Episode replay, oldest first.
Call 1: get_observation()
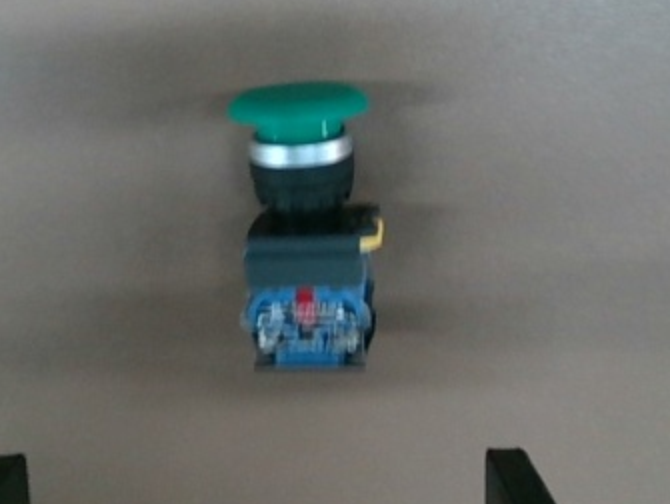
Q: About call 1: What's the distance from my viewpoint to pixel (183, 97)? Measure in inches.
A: 8.8
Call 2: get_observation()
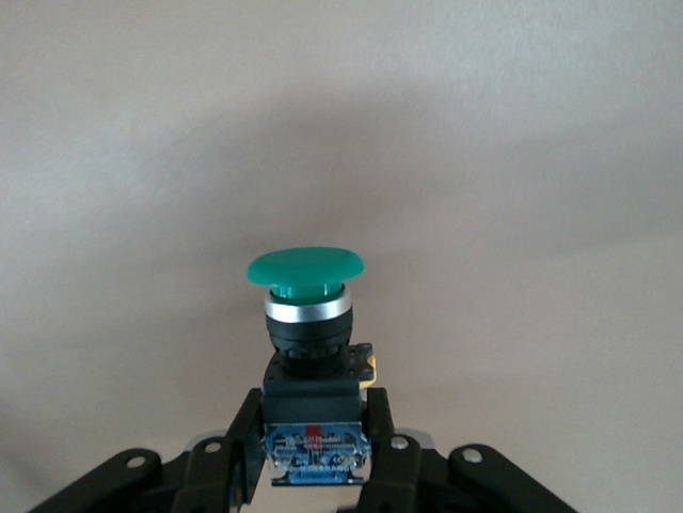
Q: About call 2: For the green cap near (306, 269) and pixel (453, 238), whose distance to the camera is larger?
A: pixel (453, 238)
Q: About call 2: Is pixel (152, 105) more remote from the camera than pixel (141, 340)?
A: no
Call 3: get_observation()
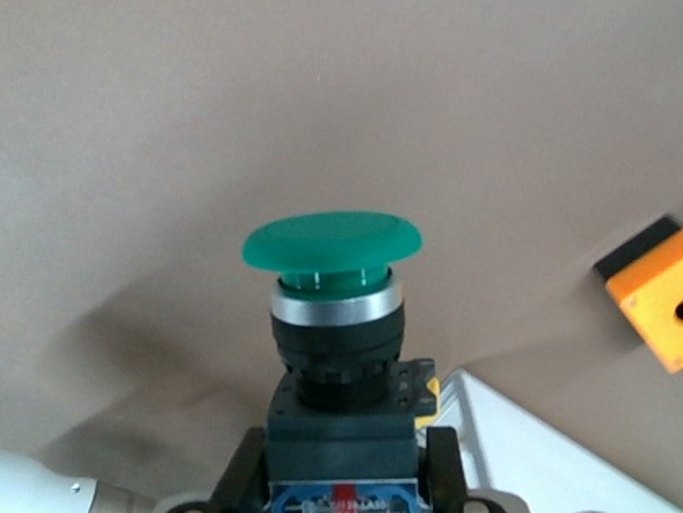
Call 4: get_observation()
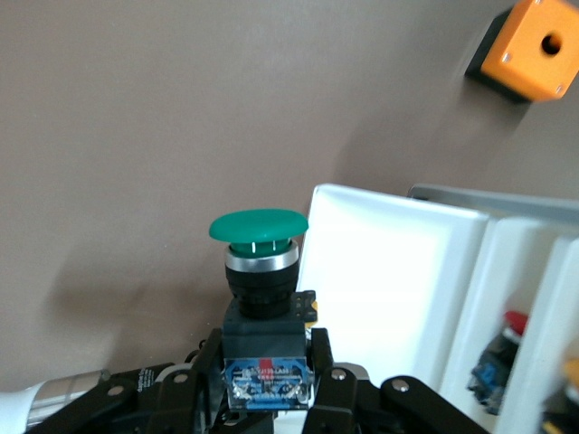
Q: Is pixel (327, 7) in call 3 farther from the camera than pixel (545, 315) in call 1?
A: yes
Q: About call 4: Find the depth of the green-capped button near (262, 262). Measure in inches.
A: 5.3
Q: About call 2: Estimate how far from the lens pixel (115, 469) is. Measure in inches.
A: 4.1
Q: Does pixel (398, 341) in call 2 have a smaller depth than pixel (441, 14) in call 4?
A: yes
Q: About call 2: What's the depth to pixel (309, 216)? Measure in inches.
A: 11.8
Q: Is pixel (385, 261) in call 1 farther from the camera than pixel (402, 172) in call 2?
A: no
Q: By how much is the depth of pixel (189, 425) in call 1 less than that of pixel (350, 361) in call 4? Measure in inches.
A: 3.7
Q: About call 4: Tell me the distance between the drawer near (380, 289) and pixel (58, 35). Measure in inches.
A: 16.4
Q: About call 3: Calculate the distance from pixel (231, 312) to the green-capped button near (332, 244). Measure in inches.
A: 15.6
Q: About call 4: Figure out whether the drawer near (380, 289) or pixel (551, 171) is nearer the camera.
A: drawer near (380, 289)
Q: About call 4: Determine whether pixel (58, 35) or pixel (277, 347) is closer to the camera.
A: pixel (277, 347)
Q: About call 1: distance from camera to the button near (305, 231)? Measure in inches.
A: 8.1
